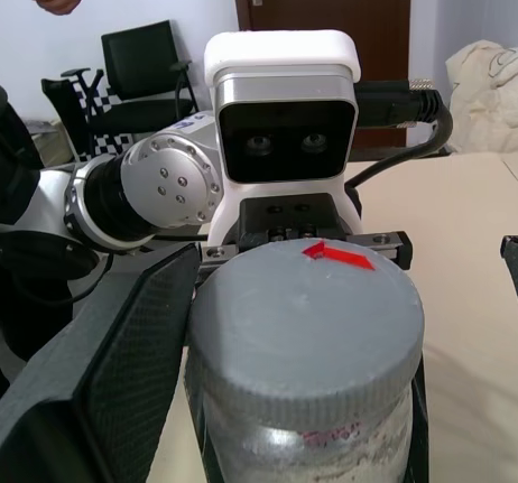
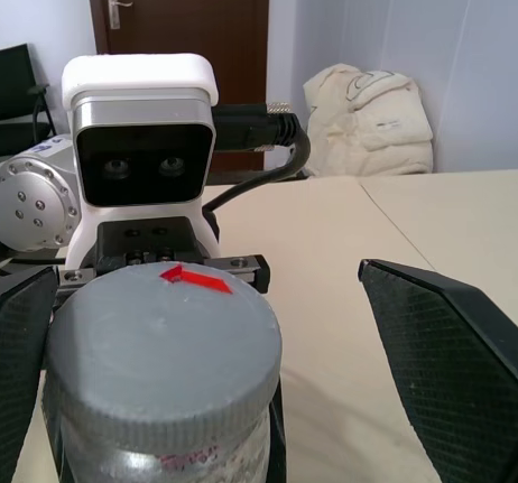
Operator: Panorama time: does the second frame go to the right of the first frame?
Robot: yes
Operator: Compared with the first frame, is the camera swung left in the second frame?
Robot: no
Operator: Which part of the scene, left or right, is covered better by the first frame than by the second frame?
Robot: left
